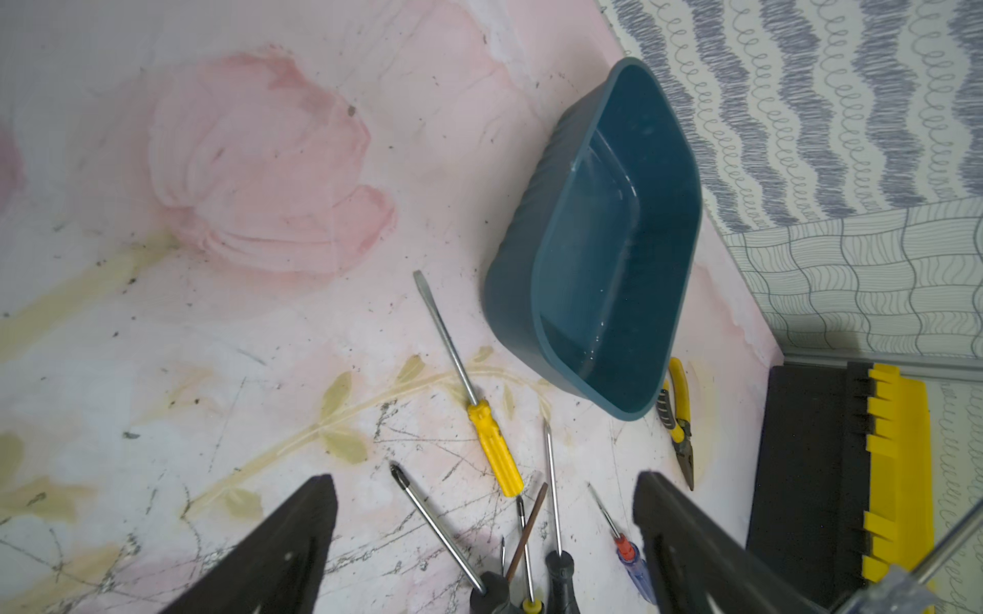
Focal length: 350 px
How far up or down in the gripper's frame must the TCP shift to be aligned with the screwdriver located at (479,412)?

down 79mm

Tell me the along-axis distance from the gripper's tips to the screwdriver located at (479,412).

112mm

